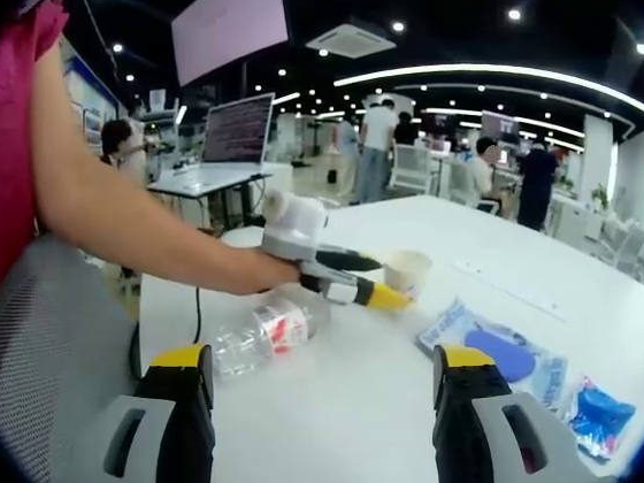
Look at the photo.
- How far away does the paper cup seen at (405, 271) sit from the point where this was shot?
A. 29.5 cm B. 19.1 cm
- A
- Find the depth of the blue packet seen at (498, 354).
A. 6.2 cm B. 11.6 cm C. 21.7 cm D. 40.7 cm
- C
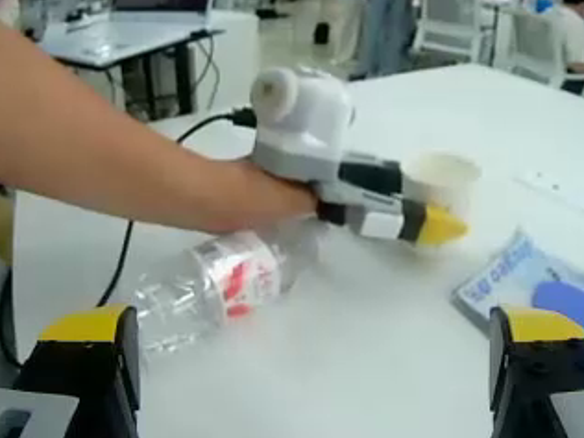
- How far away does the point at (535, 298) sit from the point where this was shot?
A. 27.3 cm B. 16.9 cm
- A
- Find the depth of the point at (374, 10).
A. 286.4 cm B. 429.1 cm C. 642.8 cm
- A
